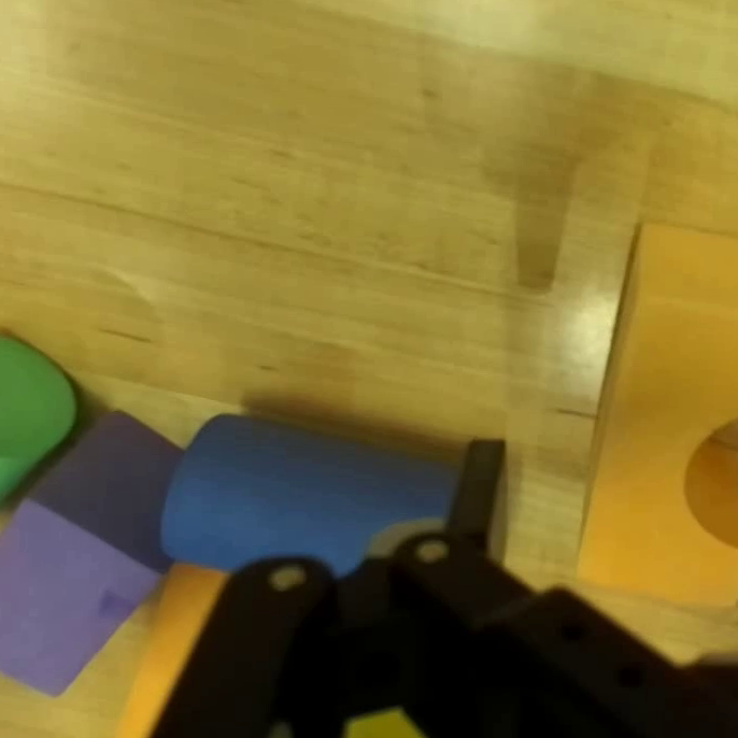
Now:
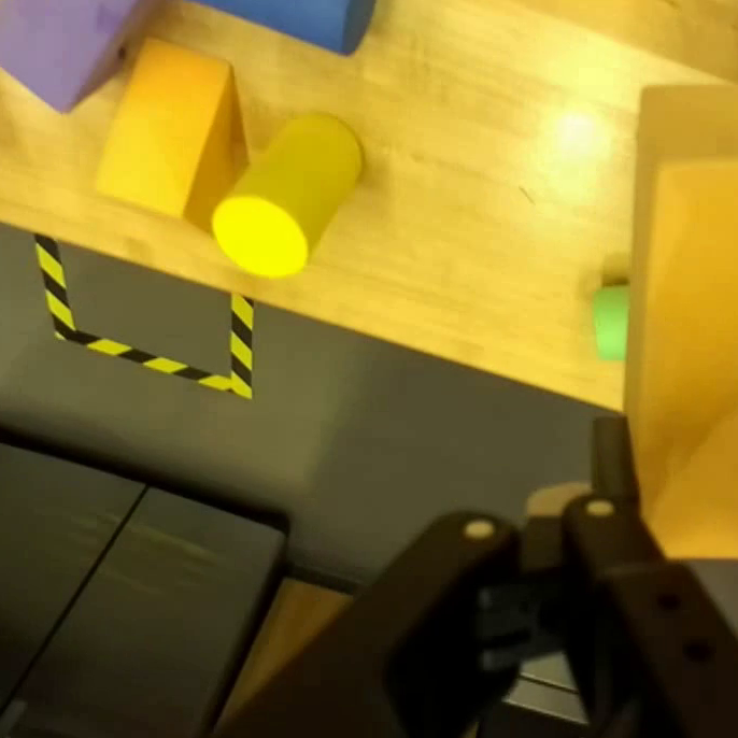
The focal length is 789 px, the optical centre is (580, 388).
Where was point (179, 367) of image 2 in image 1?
hidden
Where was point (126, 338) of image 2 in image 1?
hidden
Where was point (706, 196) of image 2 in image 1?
moved
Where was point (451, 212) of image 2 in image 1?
hidden
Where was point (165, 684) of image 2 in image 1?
out of view
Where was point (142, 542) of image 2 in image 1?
out of view
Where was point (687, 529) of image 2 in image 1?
moved
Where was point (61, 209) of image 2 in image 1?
[66, 730]
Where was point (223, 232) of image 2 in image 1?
out of view
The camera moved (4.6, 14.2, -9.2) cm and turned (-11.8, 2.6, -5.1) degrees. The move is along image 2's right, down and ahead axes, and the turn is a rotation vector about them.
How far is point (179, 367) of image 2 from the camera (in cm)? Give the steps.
Same point in image 1: hidden, so can't triangulate
Depth ≈ 176.6 cm
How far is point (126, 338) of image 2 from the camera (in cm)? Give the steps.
Same point in image 1: hidden, so can't triangulate
Depth ≈ 172.0 cm
